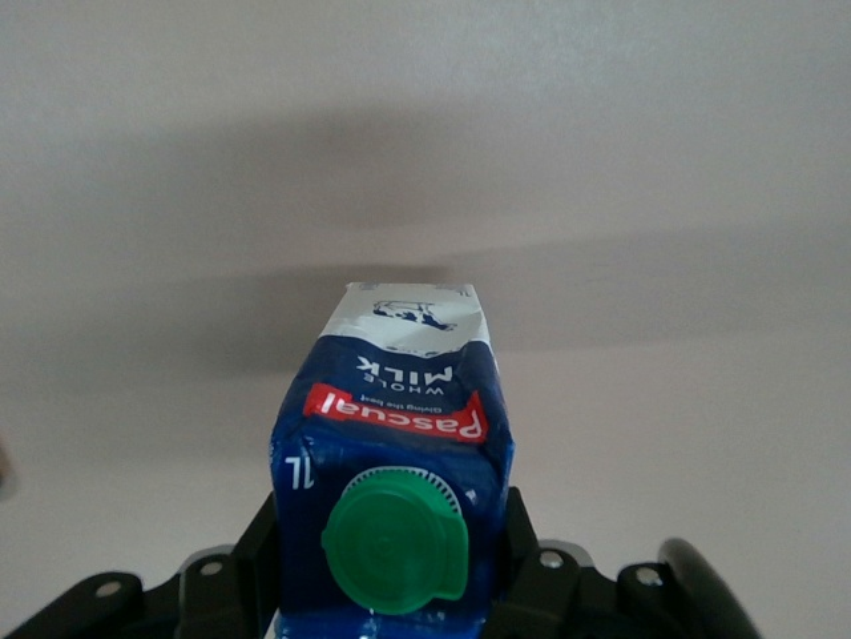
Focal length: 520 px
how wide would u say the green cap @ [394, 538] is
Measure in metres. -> 0.034 m.
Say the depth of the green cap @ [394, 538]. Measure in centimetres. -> 12.0 cm.
